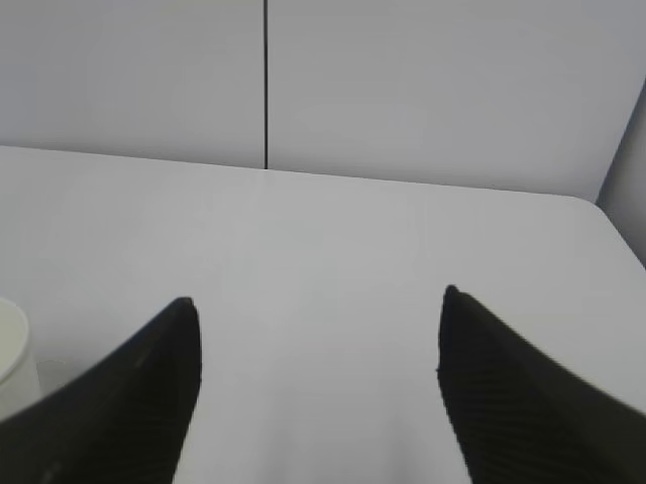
(1) From this vantage point, how far off is pixel (285,252)?
Solution: Approximately 44.2 cm.
(2) From this vantage point, how far off is pixel (504,317)?
Solution: Approximately 39.6 cm.
(3) From this vantage point, how far off is pixel (151,339)?
Solution: Approximately 9.4 cm.
(4) From this vantage point, how far off is pixel (174,292)?
Solution: Approximately 39.1 cm.
(5) From this vantage point, how far off is pixel (30,183)?
Solution: Approximately 50.6 cm.
